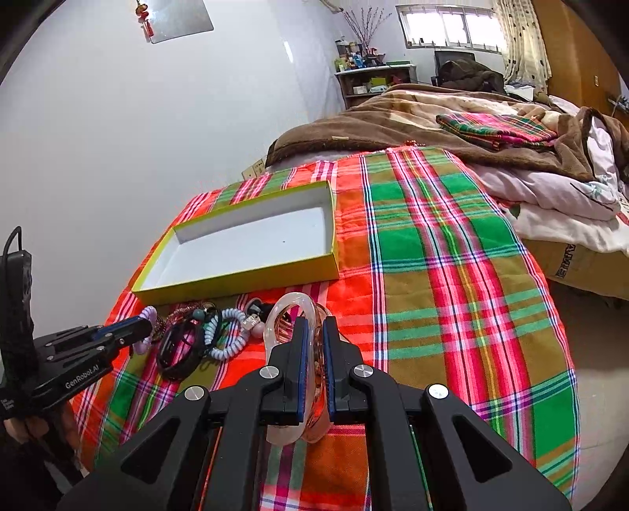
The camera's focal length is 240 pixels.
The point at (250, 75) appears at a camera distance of 41 inches.
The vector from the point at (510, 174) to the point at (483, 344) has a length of 17 inches.
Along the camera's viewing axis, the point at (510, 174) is 14 inches out.
